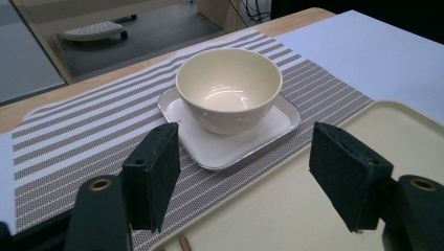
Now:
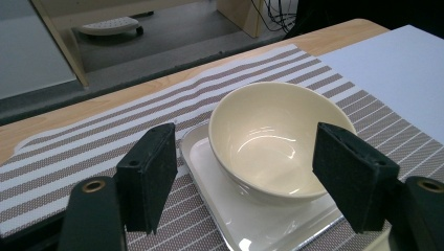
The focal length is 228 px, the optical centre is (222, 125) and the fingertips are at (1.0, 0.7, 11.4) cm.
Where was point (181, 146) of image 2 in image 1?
[160, 104]
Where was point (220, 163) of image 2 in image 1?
[189, 104]
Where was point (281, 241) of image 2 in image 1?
[234, 158]
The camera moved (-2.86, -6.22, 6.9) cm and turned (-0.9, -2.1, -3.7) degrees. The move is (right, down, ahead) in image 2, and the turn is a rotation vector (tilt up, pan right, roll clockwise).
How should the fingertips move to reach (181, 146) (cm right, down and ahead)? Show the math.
Match in image 1: (160, 104)
Lens distortion: small
Corrected for the turn = (160, 104) rotated by (0.9, 2.1, 3.7) degrees = (170, 97)
Disparity in y = 97 - 146 = -49 px
Pixels from centre = 97 - 125 = -28 px
Depth = (focal length × move down - pixels from centre × move ahead) / disparity = (228 × (-6.22) - (-28) × 6.9) / (-49) = (-1418.16 - (-193.2)) / (-49) = -1224.96 / (-49) = 25.0 cm
Right of the camera = (x - centre x) × depth / focal length = (181 - 222) × 25.0 / 228 = -4.5 cm
Down from the camera = (y - centre y) × depth / focal length = (146 - 125) × 25.0 / 228 = 2.3 cm
Offset = (right, down, depth) - fingertips = (-4.5, 2.3, 25.0) - (1.0, 0.7, 11.4) = (-5.5, 1.6, 13.6) cm
Would the fingertips close on that exact spot? no
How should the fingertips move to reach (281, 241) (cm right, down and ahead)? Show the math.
Match in image 1: (234, 158)
Lens distortion: small
Corrected for the turn = (234, 158) rotated by (0.9, 2.1, 3.7) degrees = (240, 155)
Disparity in y = 155 - 241 = -86 px
Pixels from centre = 155 - 125 = 30 px
Depth = (focal length × move down - pixels from centre × move ahead) / disparity = (228 × (-6.22) - 30 × 6.9) / (-86) = (-1418.16 - 207) / (-86) = -1625.16 / (-86) = 18.9 cm
Right of the camera = (x - centre x) × depth / focal length = (281 - 222) × 18.9 / 228 = 4.9 cm
Down from the camera = (y - centre y) × depth / focal length = (241 - 125) × 18.9 / 228 = 9.6 cm
Offset = (right, down, depth) - fingertips = (4.9, 9.6, 18.9) - (1.0, 0.7, 11.4) = (3.9, 8.9, 7.5) cm
Would the fingertips close on that exact spot? no
